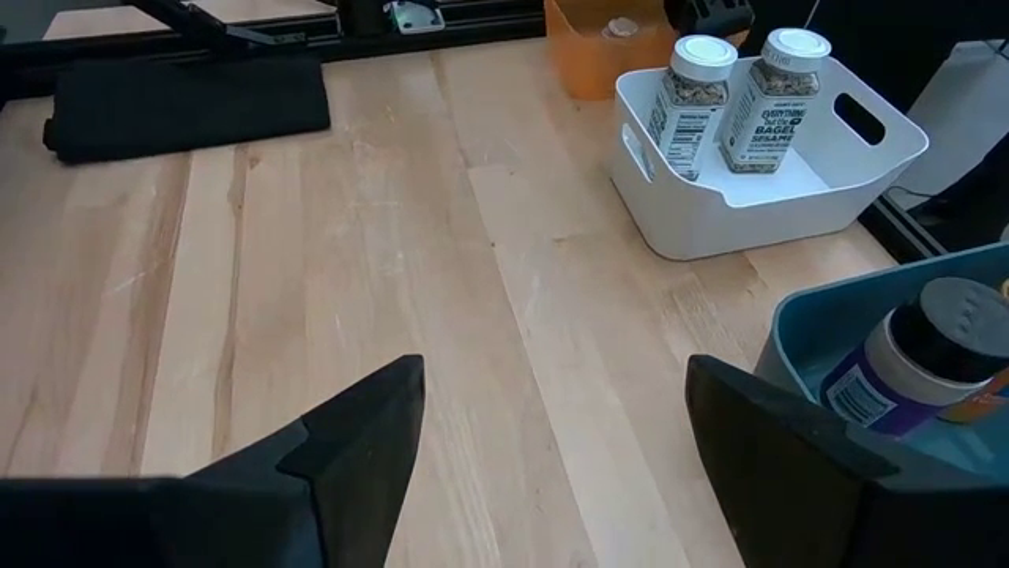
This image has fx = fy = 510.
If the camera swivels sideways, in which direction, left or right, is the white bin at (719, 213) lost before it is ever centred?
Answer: Left.
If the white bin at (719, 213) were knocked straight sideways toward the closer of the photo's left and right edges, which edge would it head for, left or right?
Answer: Right.
